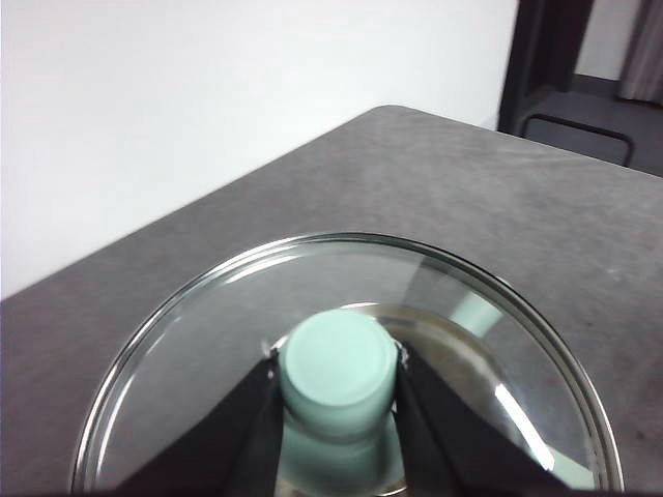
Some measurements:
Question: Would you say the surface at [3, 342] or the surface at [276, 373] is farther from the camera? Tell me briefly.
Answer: the surface at [3, 342]

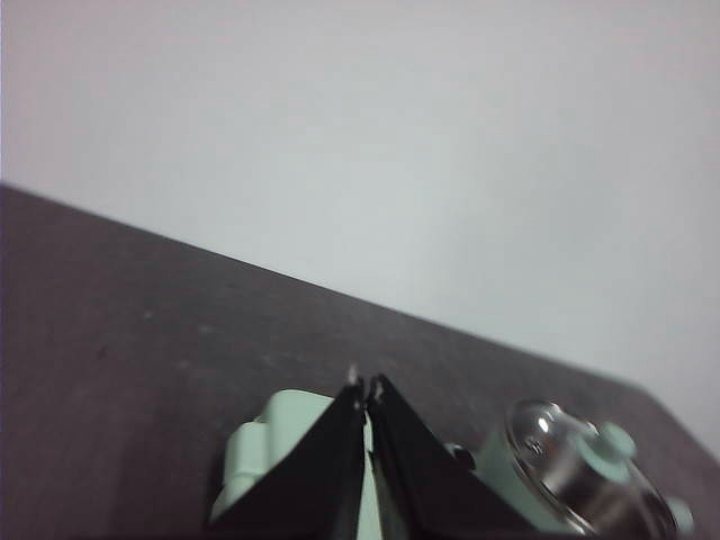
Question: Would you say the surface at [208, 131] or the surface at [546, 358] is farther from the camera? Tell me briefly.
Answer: the surface at [546, 358]

